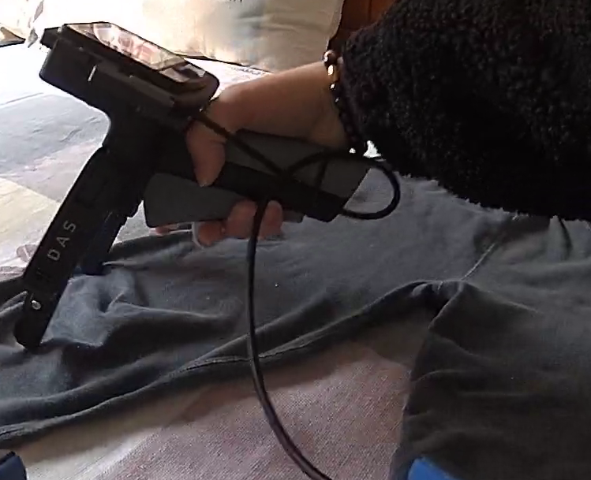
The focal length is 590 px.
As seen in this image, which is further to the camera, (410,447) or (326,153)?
(326,153)

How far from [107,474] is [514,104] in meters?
0.257

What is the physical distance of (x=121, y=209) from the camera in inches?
11.60

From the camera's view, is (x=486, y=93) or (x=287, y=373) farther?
(x=287, y=373)

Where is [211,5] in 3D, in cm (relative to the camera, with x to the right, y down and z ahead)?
(-13.8, -42.0, 98.2)

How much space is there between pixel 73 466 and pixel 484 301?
0.288 m

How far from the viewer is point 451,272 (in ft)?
1.457

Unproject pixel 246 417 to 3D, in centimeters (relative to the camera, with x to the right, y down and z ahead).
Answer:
(-2.5, 9.2, 29.6)

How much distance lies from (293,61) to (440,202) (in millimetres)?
545

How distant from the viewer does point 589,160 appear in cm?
24.8

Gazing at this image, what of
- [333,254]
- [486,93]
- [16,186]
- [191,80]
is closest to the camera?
[486,93]

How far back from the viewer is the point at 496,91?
25.7 centimetres

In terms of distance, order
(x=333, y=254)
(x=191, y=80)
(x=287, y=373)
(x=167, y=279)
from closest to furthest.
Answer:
(x=191, y=80)
(x=287, y=373)
(x=167, y=279)
(x=333, y=254)

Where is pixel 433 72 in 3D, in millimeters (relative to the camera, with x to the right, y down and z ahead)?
(67, -81, 270)

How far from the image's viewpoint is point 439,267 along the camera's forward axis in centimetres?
44.8

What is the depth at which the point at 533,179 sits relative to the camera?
0.906 feet

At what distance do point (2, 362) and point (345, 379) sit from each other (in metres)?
0.201

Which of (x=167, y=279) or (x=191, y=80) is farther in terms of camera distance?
(x=167, y=279)

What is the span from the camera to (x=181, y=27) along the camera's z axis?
1.037 metres

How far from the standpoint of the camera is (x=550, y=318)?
40.6 cm

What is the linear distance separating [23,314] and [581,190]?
0.957 ft

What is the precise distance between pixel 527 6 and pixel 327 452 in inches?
9.29

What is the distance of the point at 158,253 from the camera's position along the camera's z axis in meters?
0.427
